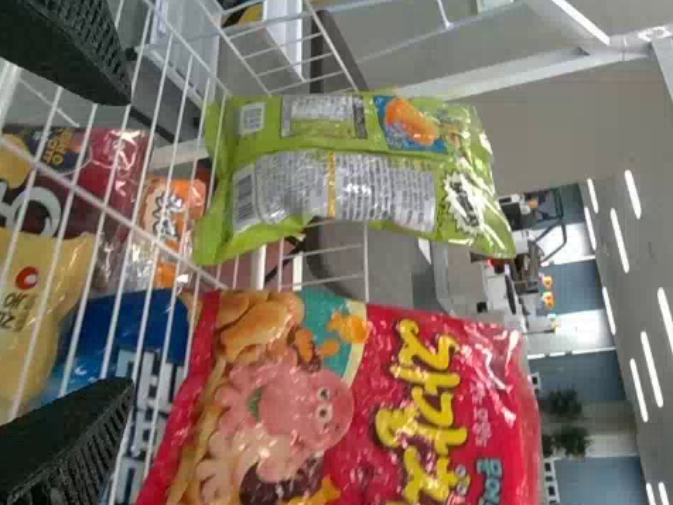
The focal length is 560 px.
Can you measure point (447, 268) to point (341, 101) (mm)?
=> Approximately 5784 millimeters.
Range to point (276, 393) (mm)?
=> Approximately 331 millimeters.
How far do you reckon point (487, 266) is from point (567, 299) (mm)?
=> Approximately 1239 millimeters.
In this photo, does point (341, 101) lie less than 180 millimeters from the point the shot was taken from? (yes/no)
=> No.
